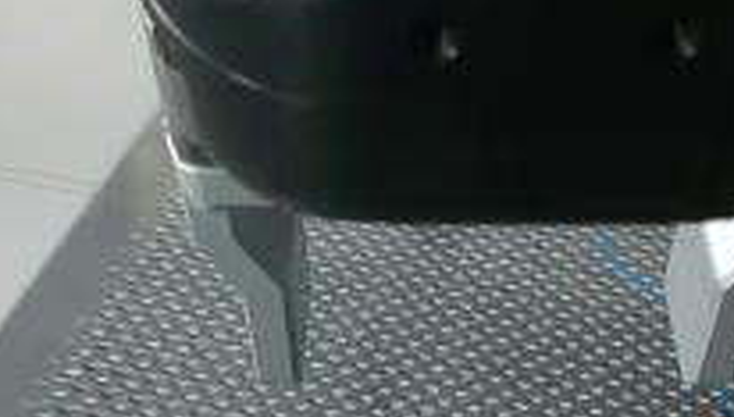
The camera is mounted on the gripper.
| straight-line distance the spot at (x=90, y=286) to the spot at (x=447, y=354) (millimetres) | 258 |
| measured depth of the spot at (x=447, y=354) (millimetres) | 744 |
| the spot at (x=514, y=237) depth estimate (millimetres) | 856 |
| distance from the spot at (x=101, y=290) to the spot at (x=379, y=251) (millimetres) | 207 |
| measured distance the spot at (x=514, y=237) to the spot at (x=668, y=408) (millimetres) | 201 |
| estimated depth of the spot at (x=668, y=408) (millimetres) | 712 |
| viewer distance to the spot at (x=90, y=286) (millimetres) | 778 |
